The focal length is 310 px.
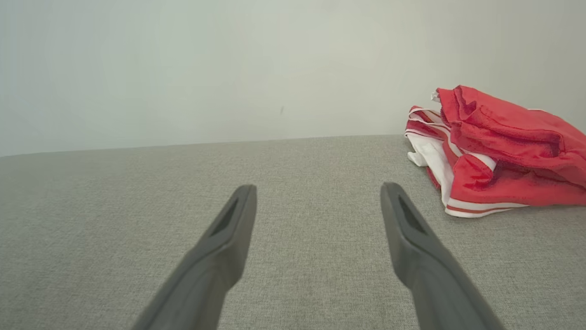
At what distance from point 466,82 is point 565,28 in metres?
0.185

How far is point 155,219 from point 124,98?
468mm

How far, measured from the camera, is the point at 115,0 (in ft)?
2.016

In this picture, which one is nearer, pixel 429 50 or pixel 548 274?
pixel 548 274

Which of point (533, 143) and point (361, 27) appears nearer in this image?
point (533, 143)

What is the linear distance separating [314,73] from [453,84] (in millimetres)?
268

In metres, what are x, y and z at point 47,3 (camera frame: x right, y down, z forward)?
(-0.457, -0.301, 0.635)

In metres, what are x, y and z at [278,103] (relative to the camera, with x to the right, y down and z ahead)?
(-0.028, -0.123, 0.644)

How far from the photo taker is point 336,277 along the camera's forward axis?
0.226 metres

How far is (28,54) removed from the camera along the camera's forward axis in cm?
67.9

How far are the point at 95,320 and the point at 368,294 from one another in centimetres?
19.3

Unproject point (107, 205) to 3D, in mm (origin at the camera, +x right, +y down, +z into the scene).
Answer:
(-194, 43, 346)

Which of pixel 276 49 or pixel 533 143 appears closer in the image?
pixel 533 143

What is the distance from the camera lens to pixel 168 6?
23.84 inches

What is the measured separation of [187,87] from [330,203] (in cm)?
47.1

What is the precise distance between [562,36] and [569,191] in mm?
428

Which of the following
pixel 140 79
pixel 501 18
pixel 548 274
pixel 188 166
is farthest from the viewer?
pixel 140 79

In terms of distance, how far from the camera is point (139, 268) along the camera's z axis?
0.849ft

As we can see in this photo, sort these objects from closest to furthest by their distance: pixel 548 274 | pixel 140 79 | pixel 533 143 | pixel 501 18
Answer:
pixel 548 274
pixel 533 143
pixel 501 18
pixel 140 79

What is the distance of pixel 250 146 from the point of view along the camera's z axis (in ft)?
1.528

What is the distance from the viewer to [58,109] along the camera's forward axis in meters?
0.719

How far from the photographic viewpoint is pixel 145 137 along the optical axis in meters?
0.717

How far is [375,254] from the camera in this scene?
0.788 ft
